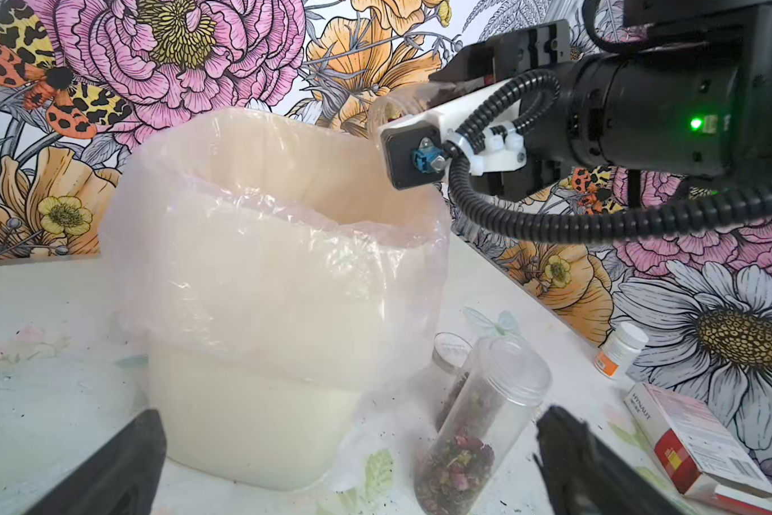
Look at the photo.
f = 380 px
The bin has a width of 23.0 cm.
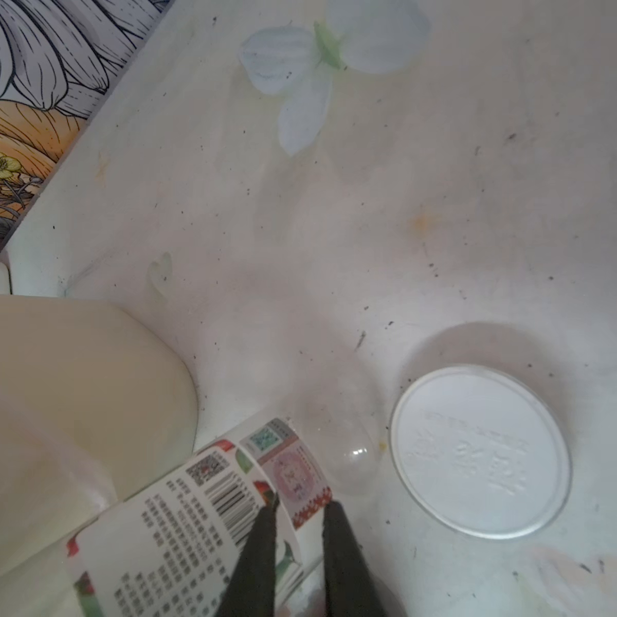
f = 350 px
The loose round white lid has a width of 6.9 cm.
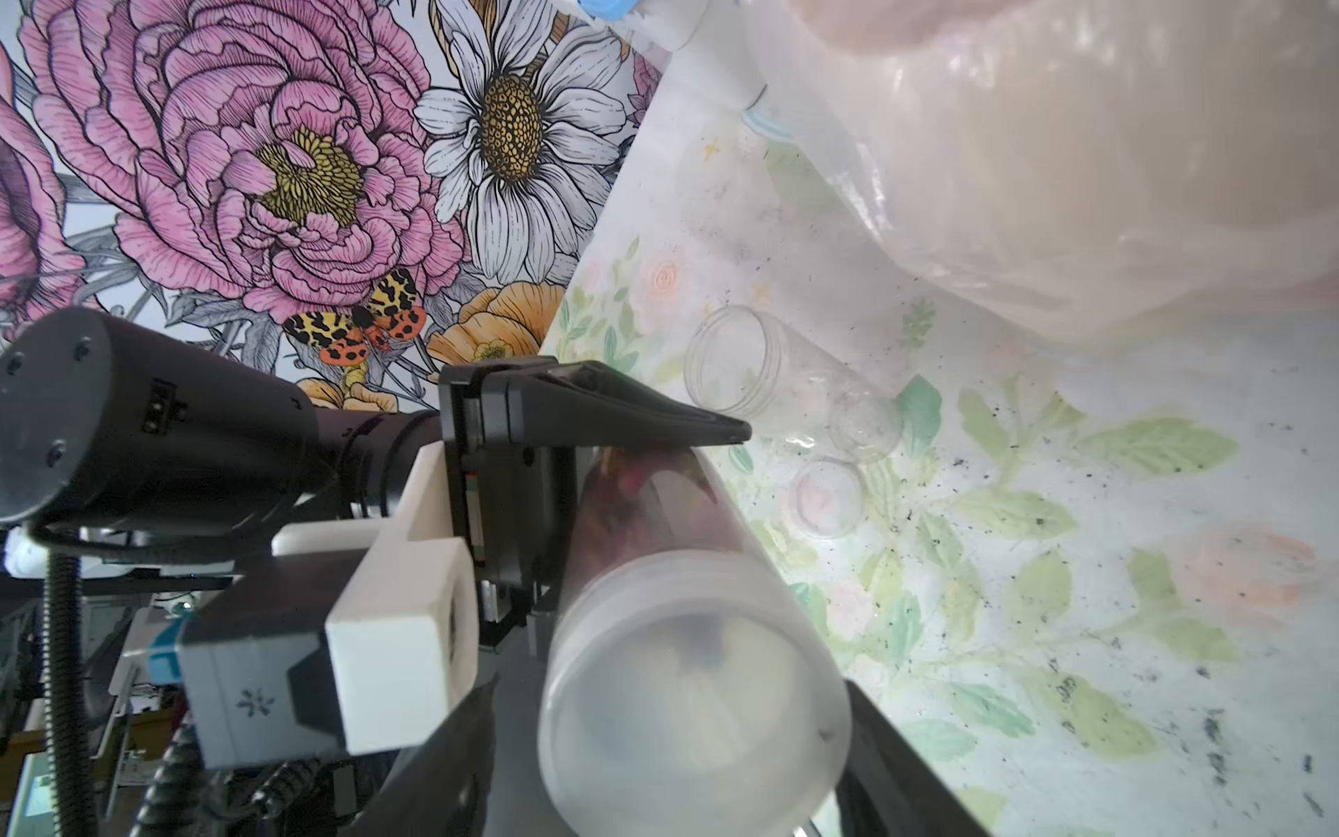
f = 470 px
The loose lid has a width of 6.0 cm.
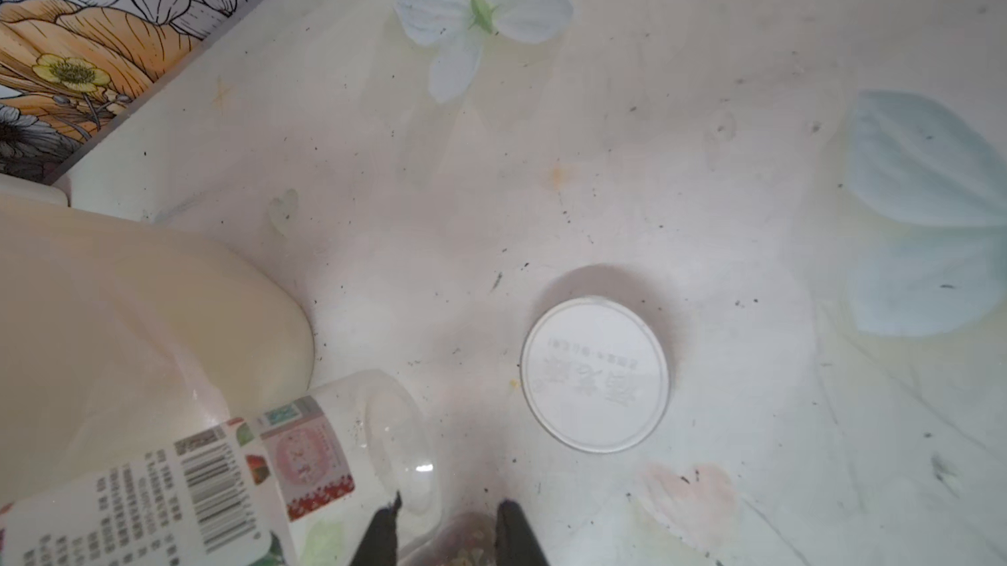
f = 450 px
The loose white lid has a width of 6.5 cm.
